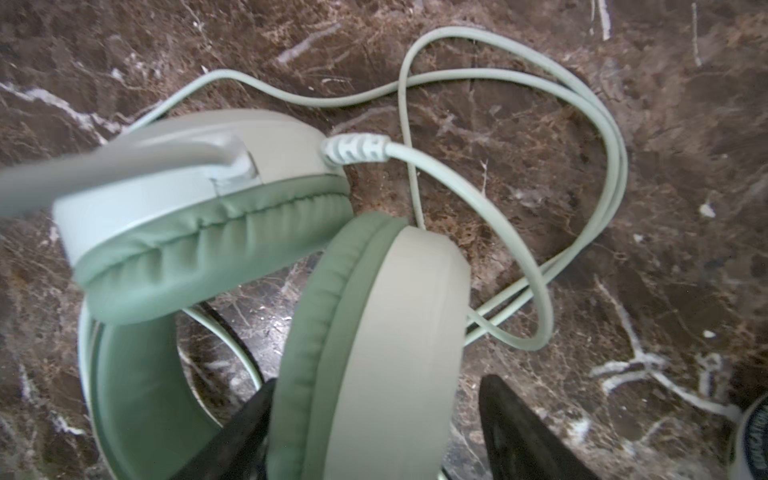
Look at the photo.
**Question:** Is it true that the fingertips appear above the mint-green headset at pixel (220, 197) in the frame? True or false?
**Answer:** false

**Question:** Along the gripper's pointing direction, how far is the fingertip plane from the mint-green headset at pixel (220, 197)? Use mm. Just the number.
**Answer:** 9

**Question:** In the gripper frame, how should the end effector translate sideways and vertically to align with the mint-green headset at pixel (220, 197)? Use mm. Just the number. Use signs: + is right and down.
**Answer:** -43, -63

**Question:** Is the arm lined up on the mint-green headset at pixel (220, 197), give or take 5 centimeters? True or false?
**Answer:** false

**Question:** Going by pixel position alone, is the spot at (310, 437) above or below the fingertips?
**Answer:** below

